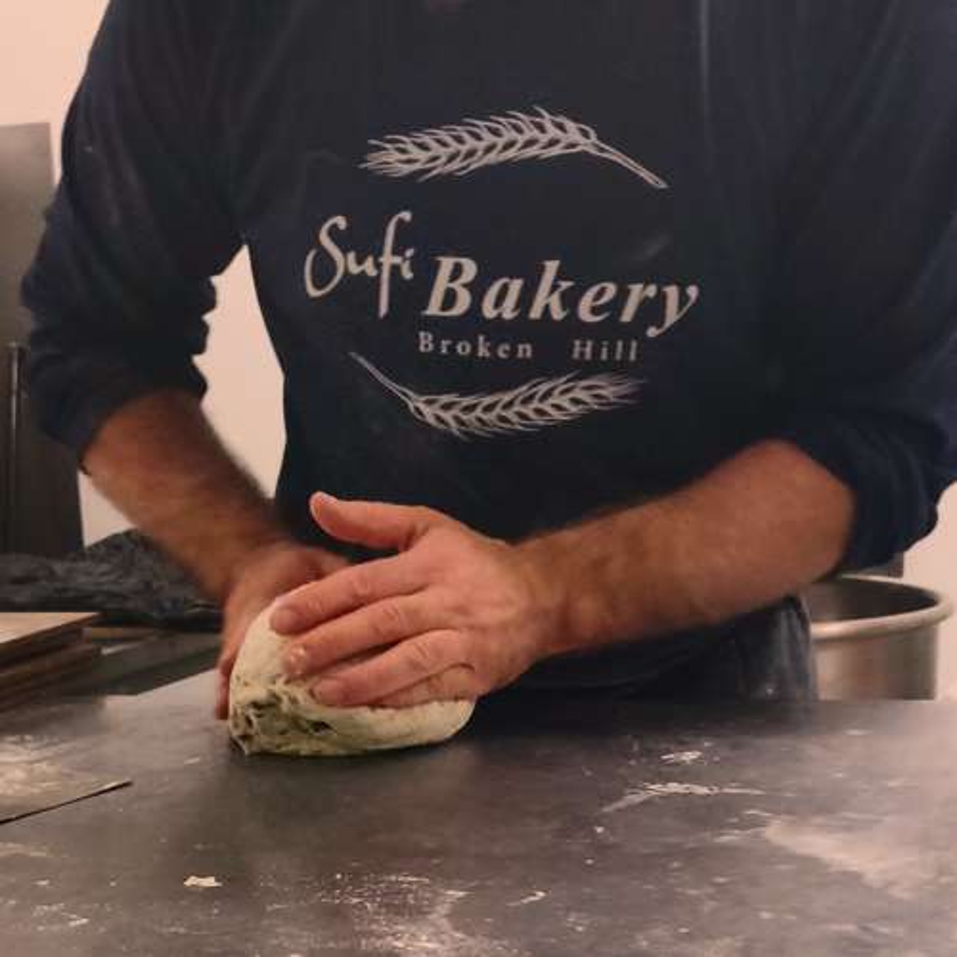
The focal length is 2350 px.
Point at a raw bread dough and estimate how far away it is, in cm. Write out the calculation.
Pixel: (312, 720)
Edges: (230, 689), (448, 737)
Apparent span = √((448 − 230)² + (737 − 689)²) = 223 px
Real span ≈ 14.5 cm
Distance = focal length × real span / apparent span = 2350 × 14.5 / 223 = 152.8 cm
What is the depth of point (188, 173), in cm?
192.4
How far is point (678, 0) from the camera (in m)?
1.744
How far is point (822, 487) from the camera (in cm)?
164.6
